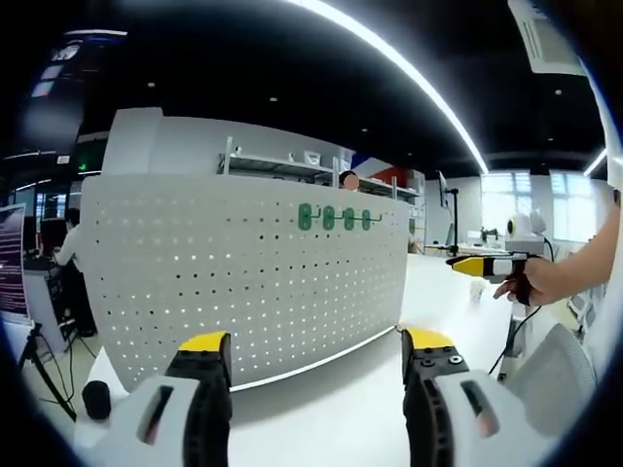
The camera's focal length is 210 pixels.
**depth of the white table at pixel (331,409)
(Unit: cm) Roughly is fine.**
26

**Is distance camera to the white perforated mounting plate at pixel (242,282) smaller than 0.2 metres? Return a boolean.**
False

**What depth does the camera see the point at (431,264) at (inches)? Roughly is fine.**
59

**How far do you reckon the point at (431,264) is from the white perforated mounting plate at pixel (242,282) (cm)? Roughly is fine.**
162

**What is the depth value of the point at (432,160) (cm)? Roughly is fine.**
406

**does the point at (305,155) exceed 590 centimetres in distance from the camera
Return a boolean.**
False

